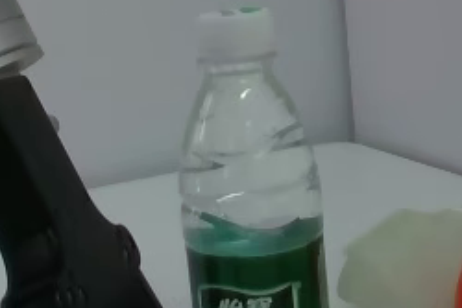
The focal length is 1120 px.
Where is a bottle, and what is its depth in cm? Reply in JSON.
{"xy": [250, 187], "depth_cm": 44.8}
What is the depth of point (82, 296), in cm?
38.4
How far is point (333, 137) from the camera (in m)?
1.017
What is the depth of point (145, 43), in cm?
93.0
